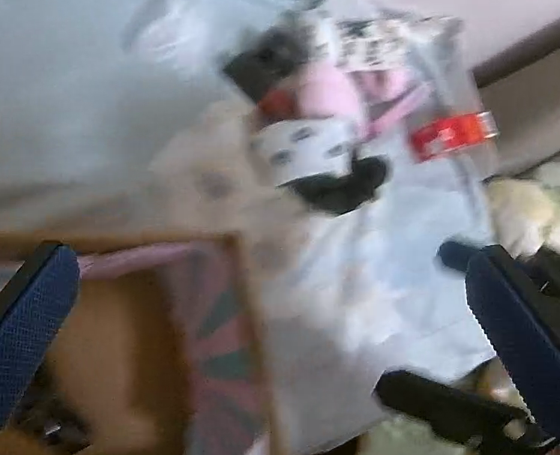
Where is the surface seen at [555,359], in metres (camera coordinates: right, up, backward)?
(0.049, -0.026, -0.070)

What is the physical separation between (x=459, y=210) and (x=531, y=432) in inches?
13.14

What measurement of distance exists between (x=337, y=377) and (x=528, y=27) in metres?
0.425

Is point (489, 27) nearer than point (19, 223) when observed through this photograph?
No

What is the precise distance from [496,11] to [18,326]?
48.4cm

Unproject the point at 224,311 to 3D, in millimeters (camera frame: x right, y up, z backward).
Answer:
(-26, -41, -219)

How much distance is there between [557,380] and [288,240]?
0.992ft

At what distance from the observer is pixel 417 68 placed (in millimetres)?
480

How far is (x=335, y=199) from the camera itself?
1.190 feet

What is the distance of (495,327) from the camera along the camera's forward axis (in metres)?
0.092

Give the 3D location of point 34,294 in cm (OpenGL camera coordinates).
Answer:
(-5.1, -1.6, -8.7)

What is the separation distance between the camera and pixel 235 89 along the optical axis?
36.8 cm

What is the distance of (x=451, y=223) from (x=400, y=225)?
0.251ft

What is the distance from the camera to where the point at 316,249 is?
377 millimetres

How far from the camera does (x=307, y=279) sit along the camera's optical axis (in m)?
0.368

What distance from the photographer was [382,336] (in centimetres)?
38.9

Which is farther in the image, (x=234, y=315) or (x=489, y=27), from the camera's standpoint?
(x=489, y=27)

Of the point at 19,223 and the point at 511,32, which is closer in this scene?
the point at 19,223

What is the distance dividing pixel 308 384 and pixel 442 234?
0.212 meters

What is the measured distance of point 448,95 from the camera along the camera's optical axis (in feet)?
1.652

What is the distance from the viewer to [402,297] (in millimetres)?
410
